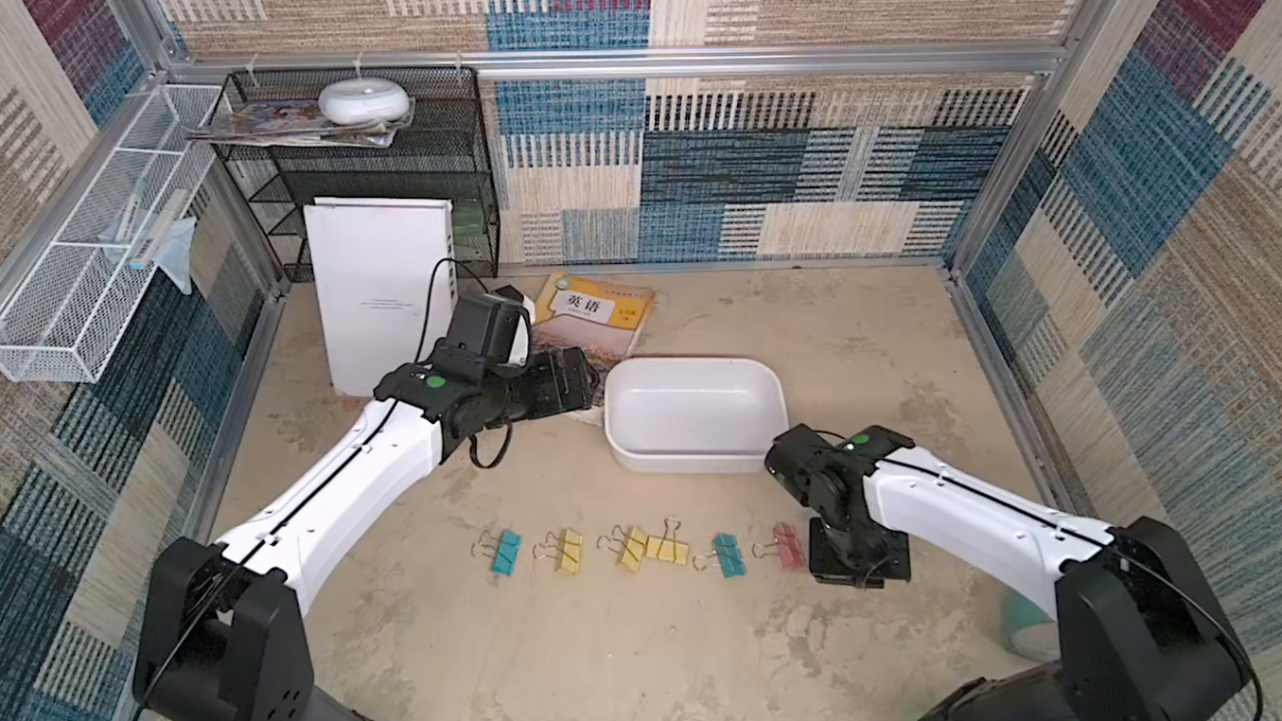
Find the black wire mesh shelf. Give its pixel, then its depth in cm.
(440, 154), 110.0 cm
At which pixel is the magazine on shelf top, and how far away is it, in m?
(301, 122), 0.920 m
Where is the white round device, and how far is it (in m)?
(359, 101), 0.875 m
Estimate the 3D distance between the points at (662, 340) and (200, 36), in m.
0.761
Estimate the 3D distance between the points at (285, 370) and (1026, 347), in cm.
114.0
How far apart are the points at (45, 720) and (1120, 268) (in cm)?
132.9
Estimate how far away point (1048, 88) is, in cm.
98.1
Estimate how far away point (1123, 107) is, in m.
0.885
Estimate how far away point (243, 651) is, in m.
0.421
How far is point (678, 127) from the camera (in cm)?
106.4
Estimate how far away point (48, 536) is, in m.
0.752
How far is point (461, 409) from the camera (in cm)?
60.4
